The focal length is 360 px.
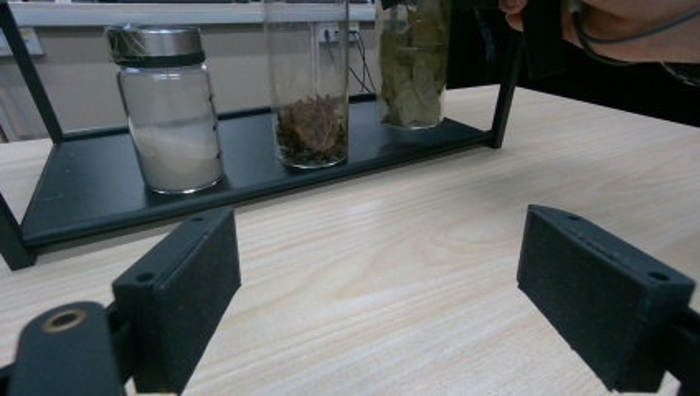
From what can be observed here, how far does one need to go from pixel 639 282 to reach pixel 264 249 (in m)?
0.18

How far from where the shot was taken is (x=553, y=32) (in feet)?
0.82

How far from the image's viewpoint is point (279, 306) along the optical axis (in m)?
0.18

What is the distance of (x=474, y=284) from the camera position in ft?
0.63

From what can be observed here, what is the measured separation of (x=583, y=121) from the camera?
0.46m

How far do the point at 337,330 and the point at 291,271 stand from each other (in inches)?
1.90

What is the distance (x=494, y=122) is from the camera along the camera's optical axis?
35.6 centimetres

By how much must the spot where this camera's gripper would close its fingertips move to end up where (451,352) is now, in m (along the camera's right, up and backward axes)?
(0.034, -0.059, -0.040)

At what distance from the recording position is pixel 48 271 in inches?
7.70

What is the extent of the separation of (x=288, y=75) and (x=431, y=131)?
18.0 cm

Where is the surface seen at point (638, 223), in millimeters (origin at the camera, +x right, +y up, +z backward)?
(199, -17, -245)

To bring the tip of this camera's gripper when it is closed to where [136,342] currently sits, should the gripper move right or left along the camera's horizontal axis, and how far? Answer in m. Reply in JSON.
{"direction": "left", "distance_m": 0.049}

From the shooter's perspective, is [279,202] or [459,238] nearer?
[459,238]

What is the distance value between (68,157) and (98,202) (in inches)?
4.14

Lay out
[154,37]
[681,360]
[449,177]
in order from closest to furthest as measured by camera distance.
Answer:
[681,360] < [154,37] < [449,177]

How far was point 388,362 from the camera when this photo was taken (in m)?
0.15

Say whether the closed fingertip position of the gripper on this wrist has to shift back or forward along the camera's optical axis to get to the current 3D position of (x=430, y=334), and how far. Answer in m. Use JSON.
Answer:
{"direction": "forward", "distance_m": 0.048}

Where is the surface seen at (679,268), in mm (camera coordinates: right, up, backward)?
(189, -40, -204)

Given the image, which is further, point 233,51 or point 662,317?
point 233,51

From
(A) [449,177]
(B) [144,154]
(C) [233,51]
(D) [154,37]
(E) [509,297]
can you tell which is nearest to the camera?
(E) [509,297]

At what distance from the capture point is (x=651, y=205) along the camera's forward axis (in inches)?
10.55

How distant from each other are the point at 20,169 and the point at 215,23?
130.2 cm

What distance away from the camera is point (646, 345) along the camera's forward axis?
66 millimetres

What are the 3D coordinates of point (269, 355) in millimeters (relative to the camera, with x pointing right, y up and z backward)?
(-34, -67, -151)

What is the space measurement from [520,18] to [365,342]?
253 millimetres

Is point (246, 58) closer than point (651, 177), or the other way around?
point (651, 177)

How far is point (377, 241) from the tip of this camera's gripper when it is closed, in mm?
112
